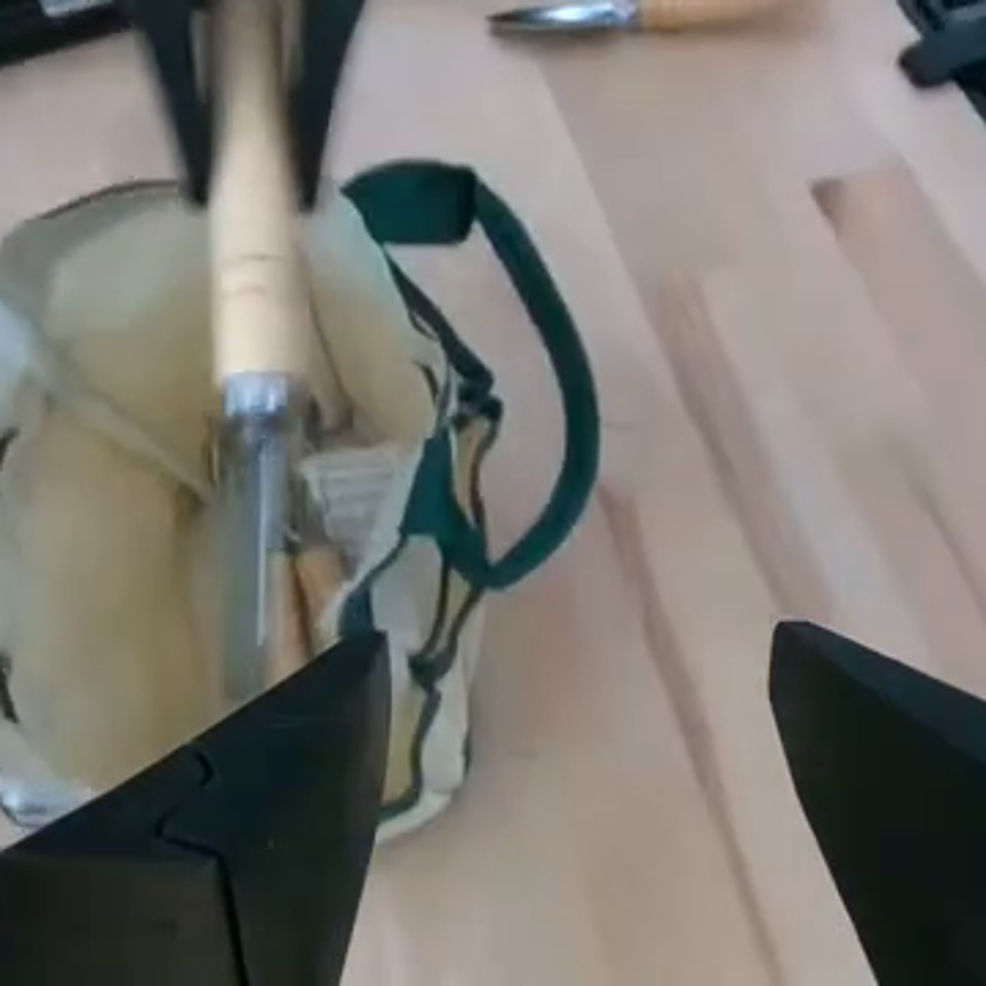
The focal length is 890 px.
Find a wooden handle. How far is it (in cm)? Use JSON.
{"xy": [261, 343], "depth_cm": 16.1}
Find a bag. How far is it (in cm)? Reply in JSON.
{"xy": [31, 436], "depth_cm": 26.8}
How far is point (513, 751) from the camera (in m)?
0.32
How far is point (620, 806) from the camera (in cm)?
30.7
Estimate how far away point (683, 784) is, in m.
0.31
